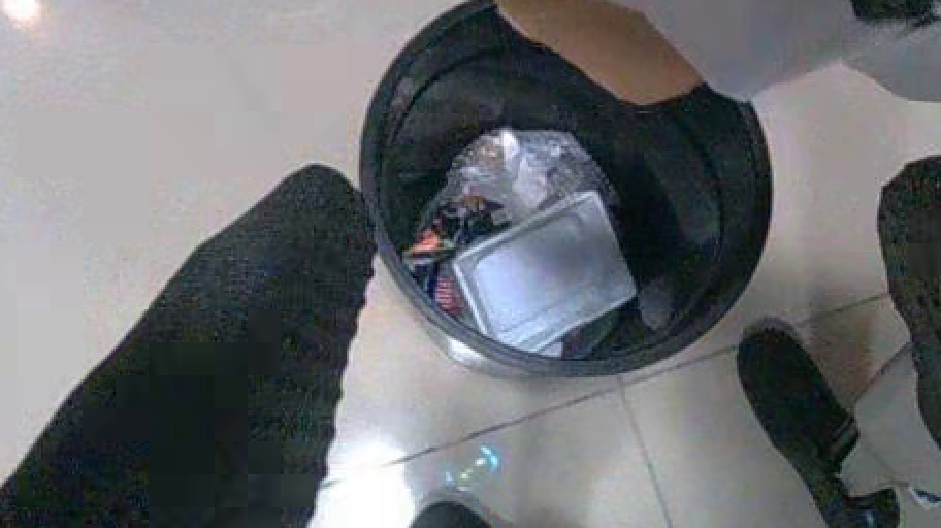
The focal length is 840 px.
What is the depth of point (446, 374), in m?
0.68
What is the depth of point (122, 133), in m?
0.70
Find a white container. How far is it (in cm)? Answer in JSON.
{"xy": [547, 277], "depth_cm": 67.7}
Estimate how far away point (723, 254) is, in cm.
54.3
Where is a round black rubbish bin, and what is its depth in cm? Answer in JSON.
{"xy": [684, 163], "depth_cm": 61.7}
